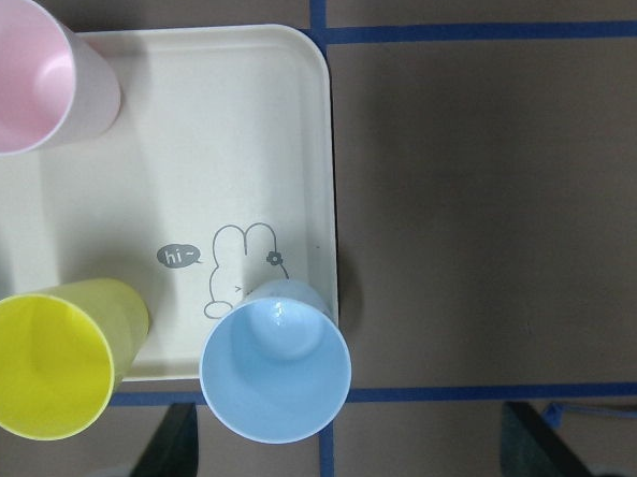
Is it more than 210mm from the camera to the point at column 628, row 295? Write 1 for yes and 0 for no.
1
Say how far the point at column 71, row 425 is from the point at column 305, row 77. Tell me briefly.
~231mm
In this picture, how far from the camera is the point at column 212, row 390? Tell me briefly.
About 253mm.
Work out how far the point at column 628, row 295 is from the point at column 212, row 390. Tell me briefly.
~271mm
am i right that the point at column 10, row 425 is further from camera than the point at column 305, row 77
Write 1 for yes and 0 for no.
0
